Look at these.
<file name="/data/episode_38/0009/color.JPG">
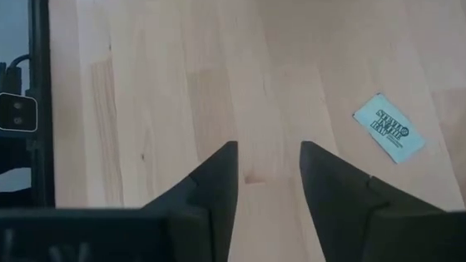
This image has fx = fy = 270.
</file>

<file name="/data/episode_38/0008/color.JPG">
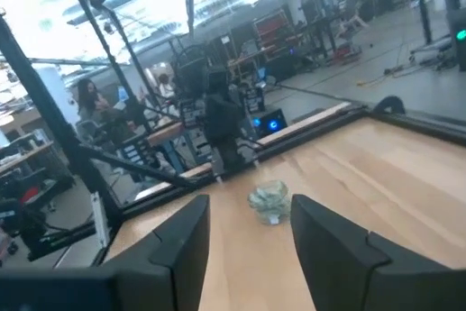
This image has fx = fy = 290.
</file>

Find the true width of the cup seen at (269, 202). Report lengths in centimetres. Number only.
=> 6.4
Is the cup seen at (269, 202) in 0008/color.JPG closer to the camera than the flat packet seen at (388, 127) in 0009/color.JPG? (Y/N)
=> N.
